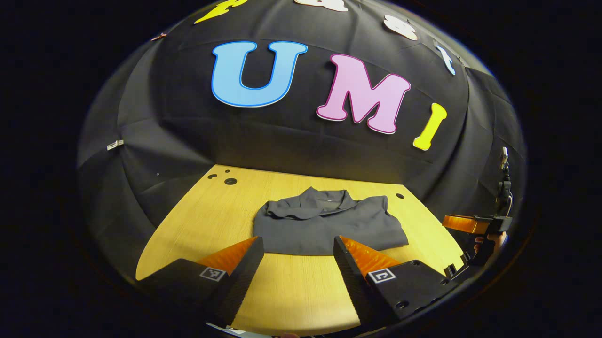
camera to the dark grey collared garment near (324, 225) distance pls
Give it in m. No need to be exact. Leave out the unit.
0.45
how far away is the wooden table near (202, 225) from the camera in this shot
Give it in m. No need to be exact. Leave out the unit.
0.34
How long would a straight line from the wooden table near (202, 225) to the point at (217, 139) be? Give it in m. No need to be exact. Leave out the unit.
0.41
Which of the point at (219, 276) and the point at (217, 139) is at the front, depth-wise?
point at (219, 276)
